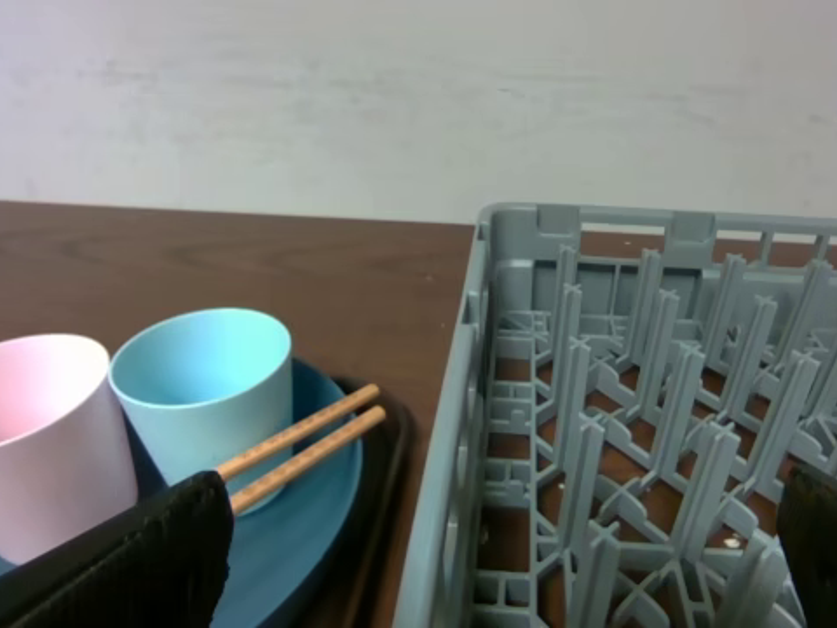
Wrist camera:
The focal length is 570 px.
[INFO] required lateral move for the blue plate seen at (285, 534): Left
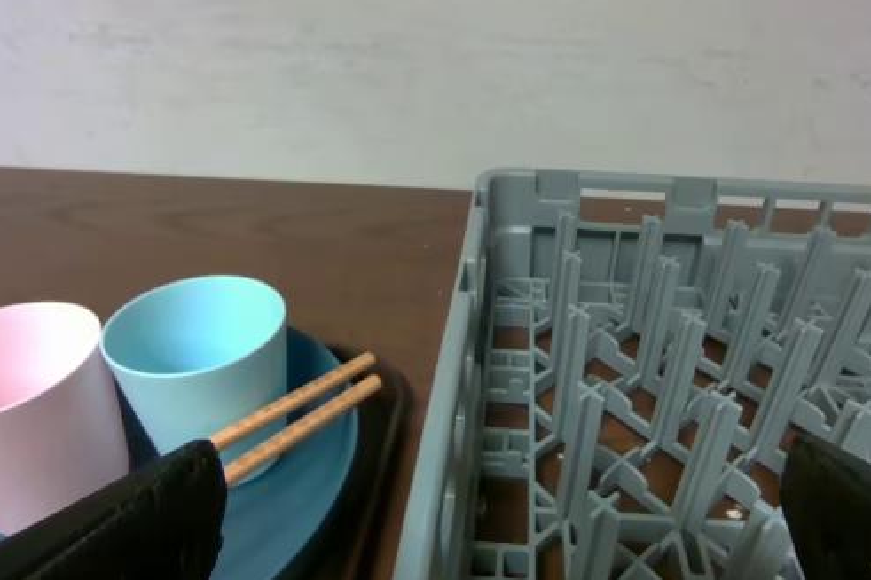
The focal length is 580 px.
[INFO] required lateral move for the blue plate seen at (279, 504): Left
